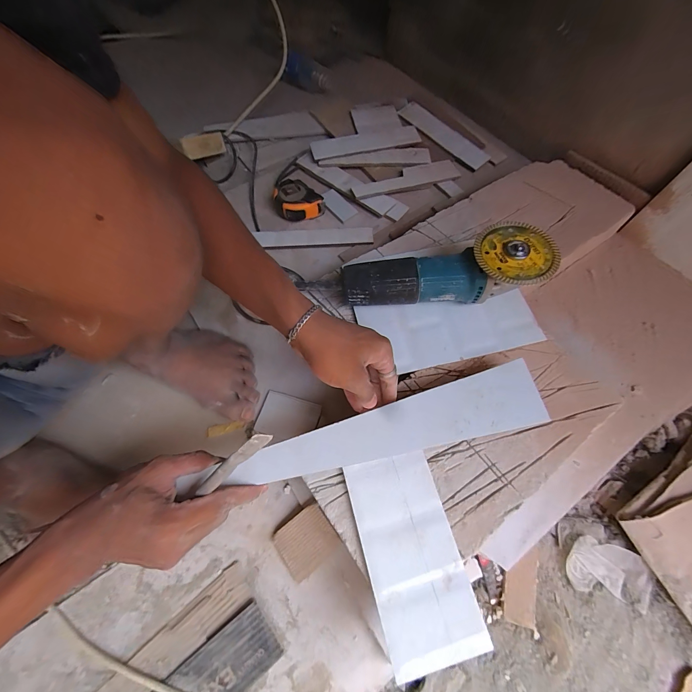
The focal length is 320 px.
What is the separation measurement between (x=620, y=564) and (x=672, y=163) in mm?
671

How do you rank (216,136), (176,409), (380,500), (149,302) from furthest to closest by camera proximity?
(216,136) → (176,409) → (380,500) → (149,302)

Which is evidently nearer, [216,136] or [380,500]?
[380,500]

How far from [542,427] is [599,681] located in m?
0.41

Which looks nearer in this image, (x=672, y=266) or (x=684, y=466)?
(x=684, y=466)

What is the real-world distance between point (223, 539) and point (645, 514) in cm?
63.6

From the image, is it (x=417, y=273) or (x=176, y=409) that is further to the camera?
(x=176, y=409)

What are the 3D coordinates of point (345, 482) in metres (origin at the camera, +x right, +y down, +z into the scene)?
(0.000, 0.160, 0.375)

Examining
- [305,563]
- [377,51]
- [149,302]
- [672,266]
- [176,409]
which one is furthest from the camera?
[377,51]

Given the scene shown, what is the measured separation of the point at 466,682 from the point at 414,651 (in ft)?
0.86

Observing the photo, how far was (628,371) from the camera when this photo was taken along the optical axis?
0.50 meters

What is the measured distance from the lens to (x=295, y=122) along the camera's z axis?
755 mm

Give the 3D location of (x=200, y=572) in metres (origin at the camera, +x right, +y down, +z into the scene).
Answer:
(-0.186, 0.289, 0.410)

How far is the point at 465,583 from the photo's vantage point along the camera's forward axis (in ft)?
1.07

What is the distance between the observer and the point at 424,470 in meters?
0.37

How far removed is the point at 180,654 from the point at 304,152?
875 mm

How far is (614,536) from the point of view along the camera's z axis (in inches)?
20.86

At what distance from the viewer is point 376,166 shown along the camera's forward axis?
68.7cm

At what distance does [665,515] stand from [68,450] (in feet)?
2.98

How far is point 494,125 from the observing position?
2.512 feet

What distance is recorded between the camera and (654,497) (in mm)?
509

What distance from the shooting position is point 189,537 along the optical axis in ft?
0.94

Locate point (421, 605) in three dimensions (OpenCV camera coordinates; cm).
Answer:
(7.6, 26.0, 31.9)
